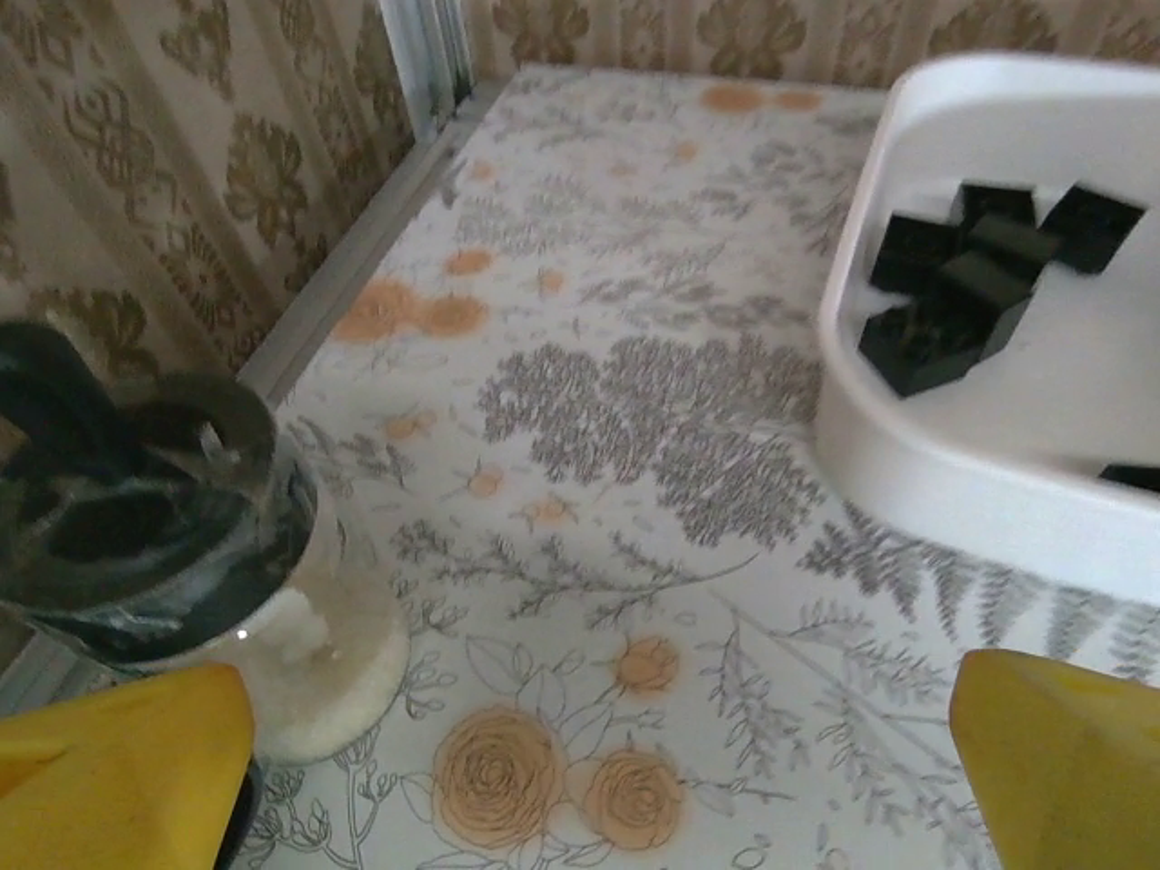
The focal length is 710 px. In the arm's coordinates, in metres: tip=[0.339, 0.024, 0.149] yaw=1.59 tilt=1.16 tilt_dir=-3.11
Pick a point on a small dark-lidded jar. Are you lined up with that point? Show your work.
Small dark-lidded jar: pixel (145, 526)
Going straight down, the gripper lands at: (617, 869)
Offset right in the picture ≈ -0.088 m
Offset up in the picture ≈ 0.042 m
Picture right, in the arm's axes = (cos(yaw), sin(yaw)) = (cos(1.59), sin(1.59)) = (-0.019, 1.000)
Picture up, in the arm's axes = (-sin(yaw), cos(yaw)) = (-1.000, -0.019)
Move = offset right · picture right + offset up · picture up = -0.088 · (-0.019, 1.000) + 0.042 · (-1.000, -0.019) = (-0.040, -0.089) m
New position = tip + move = (0.339, 0.024) + (-0.040, -0.089) = (0.299, -0.065) m
Length of the move = √((-0.040)² + (-0.089)²) = 0.098 m
Lined up (within 0.02 m)? 0.098 ≥ 0.02, so no
